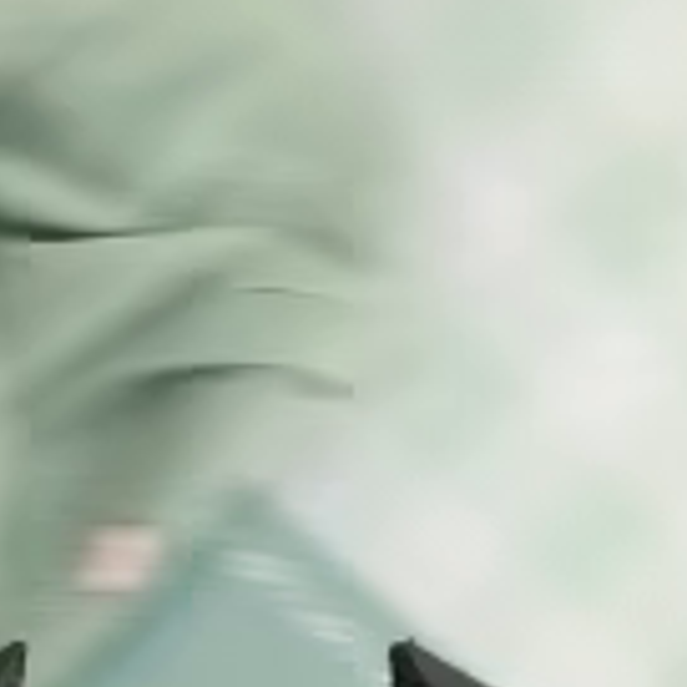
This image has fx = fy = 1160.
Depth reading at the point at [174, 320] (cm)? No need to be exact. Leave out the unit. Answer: 37
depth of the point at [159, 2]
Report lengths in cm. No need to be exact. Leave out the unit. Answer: 36
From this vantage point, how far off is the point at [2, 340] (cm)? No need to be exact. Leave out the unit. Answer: 35
